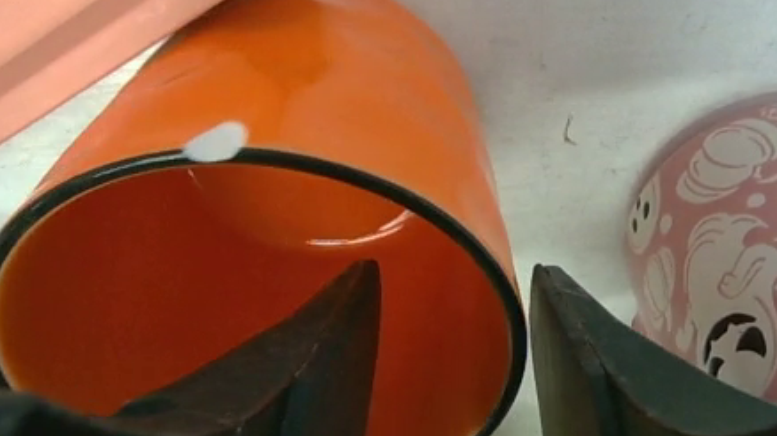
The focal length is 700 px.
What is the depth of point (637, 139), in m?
0.194
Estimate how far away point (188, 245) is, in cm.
17.2
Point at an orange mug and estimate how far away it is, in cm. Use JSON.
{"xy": [297, 140], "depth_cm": 9.6}
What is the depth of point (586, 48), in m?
0.178
